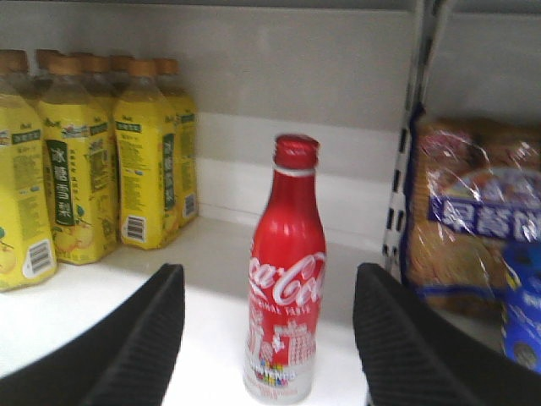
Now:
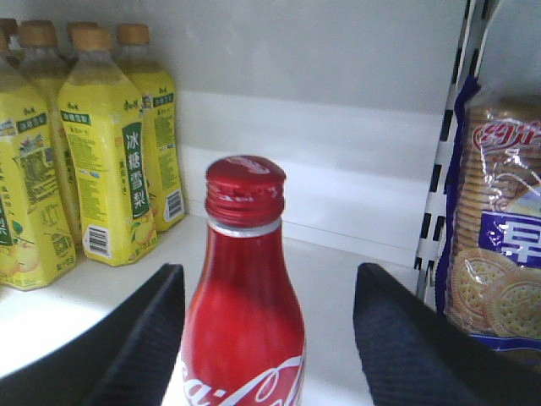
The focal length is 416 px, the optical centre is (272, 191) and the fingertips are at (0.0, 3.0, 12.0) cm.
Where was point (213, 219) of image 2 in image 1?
[278, 165]
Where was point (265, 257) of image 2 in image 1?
[306, 190]
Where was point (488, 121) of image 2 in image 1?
[430, 133]
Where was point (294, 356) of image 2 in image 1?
[322, 251]
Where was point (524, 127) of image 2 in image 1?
[454, 136]
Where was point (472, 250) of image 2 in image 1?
[424, 225]
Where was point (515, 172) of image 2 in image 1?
[450, 168]
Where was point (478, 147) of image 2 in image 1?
[425, 151]
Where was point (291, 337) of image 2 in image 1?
[320, 240]
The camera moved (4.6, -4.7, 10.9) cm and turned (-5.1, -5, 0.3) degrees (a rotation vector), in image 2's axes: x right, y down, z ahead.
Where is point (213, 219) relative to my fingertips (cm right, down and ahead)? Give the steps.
In image 1: (278, 165)
Lens distortion: small
Without the rotation = (278, 165) rotated by (5.1, 5, -0.3) degrees = (314, 127)
Parallax in x = 314 - 213 = 101 px
Pixels from centre = 314 - 272 = 42 px
Depth = (focal length · move right - pixels from centre · move ahead) / parallax = (416 · 4.6 - 42 · 10.9) / 101 = (1913.6 - 457.8) / 101 = 1455.8 / 101 = 14.4 cm
Right of the camera = (x - centre x) · depth / focal length = (213 - 272) · 14.4 / 416 = -2.0 cm
Down from the camera = (y - centre y) · depth / focal length = (219 - 191) · 14.4 / 416 = 1.0 cm
Offset = (right, down, depth) - fingertips = (-2.0, 1.0, 14.4) - (0.0, 3.0, 12.0) = (-2.0, -2.0, 2.4) cm
Between the fingers? no
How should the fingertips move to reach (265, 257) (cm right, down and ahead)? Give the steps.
In image 1: (306, 190)
Lens distortion: small
Without the rotation = (306, 190) rotated by (5.1, 5, -0.3) degrees = (343, 152)
Parallax in y = 152 - 257 = -105 px
Pixels from centre = 152 - 191 = -39 px
Depth = (focal length · move down - pixels from centre · move ahead) / parallax = (416 · (-4.7) - (-39) · 10.9) / (-105) = (-1955.2 - (-425.1)) / (-105) = -1530.1 / (-105) = 14.6 cm
Right of the camera = (x - centre x) · depth / focal length = (265 - 272) · 14.6 / 416 = -0.2 cm
Down from the camera = (y - centre y) · depth / focal length = (257 - 191) · 14.6 / 416 = 2.3 cm
Offset = (right, down, depth) - fingertips = (-0.2, 2.3, 14.6) - (0.0, 3.0, 12.0) = (-0.2, -0.7, 2.6) cm
Between the fingers? no
